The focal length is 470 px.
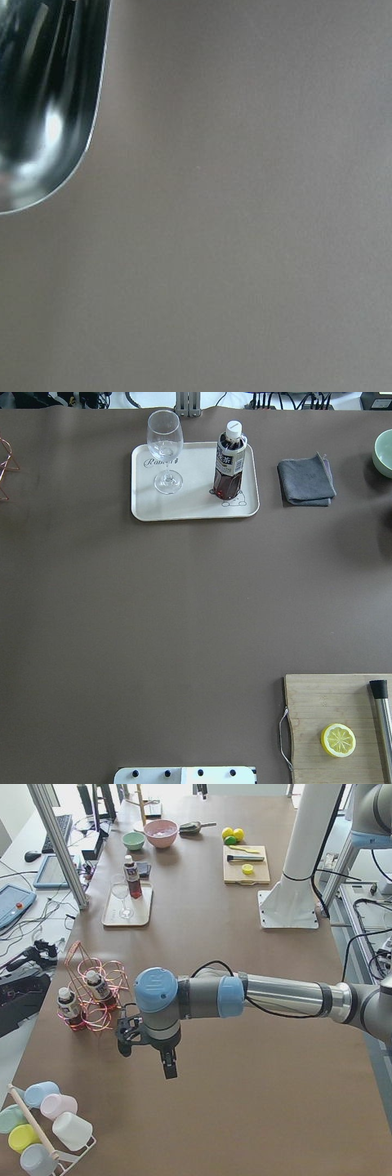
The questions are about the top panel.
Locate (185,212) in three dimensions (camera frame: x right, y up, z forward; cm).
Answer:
(-0.6, -1.0, 28.4)

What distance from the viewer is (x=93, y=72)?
0.782ft

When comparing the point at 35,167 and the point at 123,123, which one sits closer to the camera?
the point at 35,167

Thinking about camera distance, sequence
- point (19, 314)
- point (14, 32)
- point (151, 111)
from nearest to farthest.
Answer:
point (14, 32) → point (151, 111) → point (19, 314)

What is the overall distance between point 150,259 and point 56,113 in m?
0.103

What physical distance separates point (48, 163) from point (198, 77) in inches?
3.79

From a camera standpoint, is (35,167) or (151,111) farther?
(151,111)

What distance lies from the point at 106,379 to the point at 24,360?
5.2 cm

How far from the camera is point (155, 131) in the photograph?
274 mm

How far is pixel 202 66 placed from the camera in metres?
0.268

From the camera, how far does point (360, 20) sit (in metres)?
0.266

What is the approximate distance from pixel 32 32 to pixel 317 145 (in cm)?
17.1

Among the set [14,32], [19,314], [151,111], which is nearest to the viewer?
[14,32]

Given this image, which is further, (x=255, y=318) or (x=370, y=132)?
(x=255, y=318)

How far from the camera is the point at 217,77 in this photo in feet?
0.883

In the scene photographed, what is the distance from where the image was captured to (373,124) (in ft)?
0.912

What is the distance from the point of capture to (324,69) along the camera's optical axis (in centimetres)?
27.1

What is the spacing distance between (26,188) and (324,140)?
0.171 m

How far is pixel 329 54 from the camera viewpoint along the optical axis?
26.9cm

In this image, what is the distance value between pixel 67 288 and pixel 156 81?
13.7 cm

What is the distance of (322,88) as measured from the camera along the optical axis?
10.74 inches

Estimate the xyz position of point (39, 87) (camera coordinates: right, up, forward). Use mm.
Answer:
(-82, 57, 246)

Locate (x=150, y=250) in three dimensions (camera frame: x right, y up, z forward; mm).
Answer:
(-28, -33, 288)
